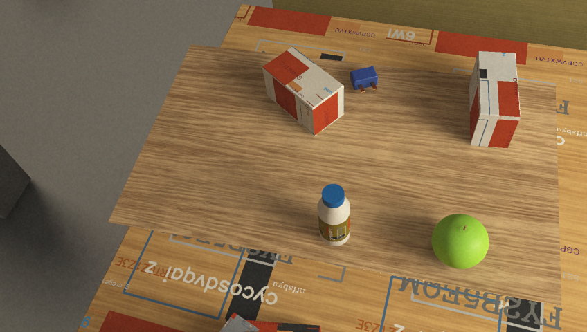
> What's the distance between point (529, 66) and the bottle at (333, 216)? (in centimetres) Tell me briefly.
About 49.0 centimetres apart.
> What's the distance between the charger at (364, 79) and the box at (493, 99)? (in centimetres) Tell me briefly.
About 22.1 centimetres apart.
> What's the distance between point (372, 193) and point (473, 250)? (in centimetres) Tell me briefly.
About 18.5 centimetres apart.
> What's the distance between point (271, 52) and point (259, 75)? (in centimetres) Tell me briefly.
About 5.9 centimetres apart.
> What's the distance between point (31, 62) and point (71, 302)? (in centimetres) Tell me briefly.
About 111.2 centimetres apart.
